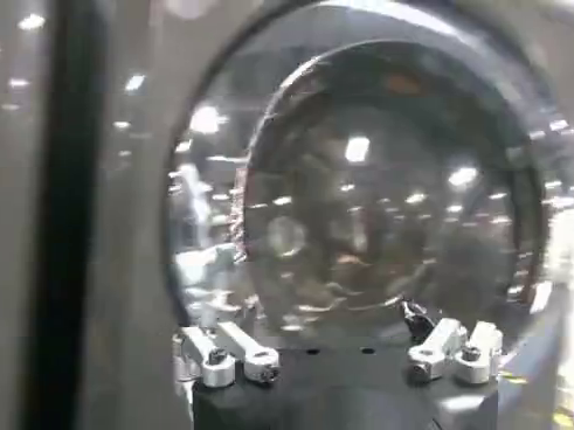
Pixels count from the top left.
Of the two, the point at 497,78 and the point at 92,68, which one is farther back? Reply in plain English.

Seen from the camera, of the point at 497,78 and the point at 92,68 the further one is the point at 497,78.

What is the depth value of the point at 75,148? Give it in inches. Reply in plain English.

In this image, the depth of the point at 75,148 is roughly 13.3 inches.

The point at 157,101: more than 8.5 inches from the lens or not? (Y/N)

Y

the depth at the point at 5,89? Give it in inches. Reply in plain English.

Seen from the camera, the point at 5,89 lies at a depth of 12.2 inches.

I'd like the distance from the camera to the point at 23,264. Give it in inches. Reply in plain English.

The distance from the camera to the point at 23,264 comes out to 12.9 inches.

